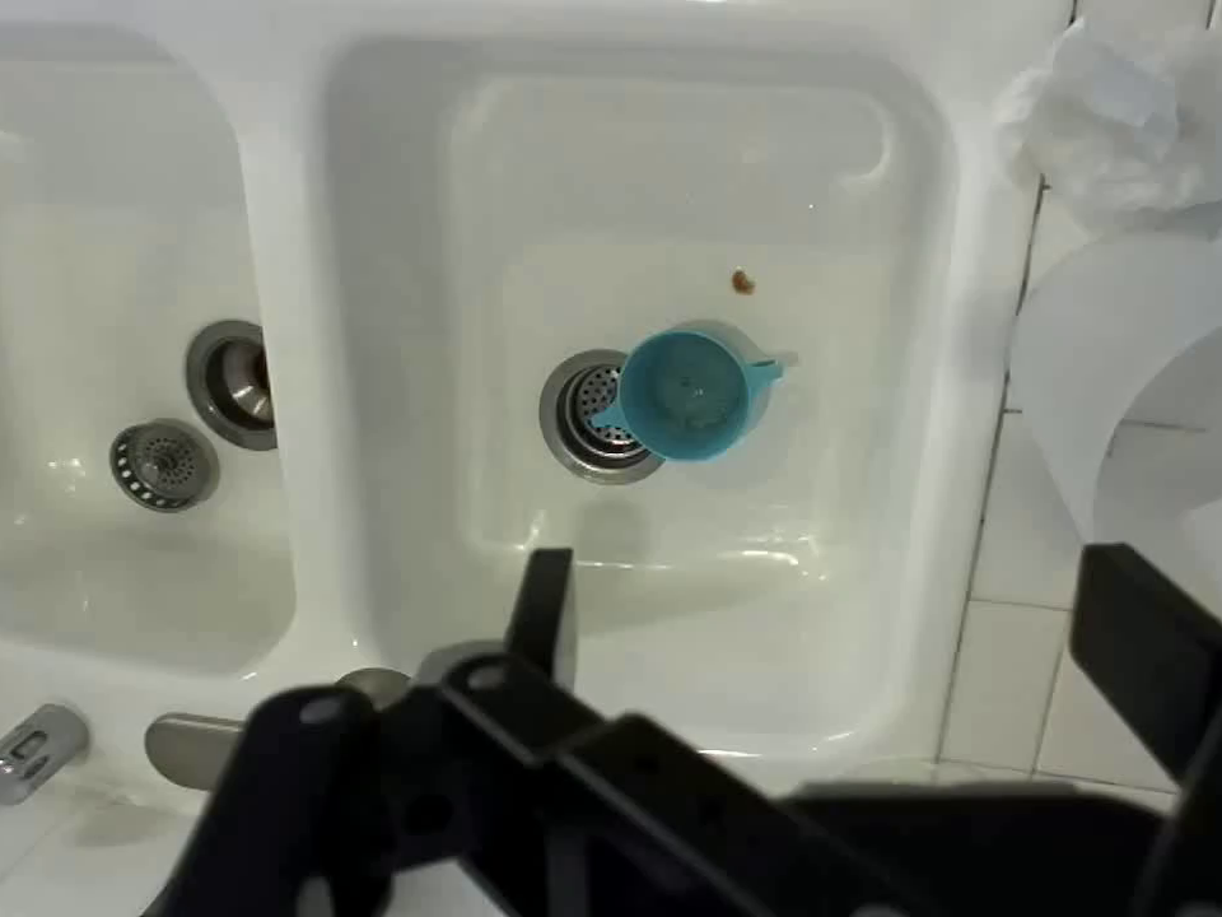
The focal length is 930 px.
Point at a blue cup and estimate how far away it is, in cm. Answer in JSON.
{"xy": [688, 395], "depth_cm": 69.5}
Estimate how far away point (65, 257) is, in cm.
77.5
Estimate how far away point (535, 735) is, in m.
0.101
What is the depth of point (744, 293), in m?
0.677
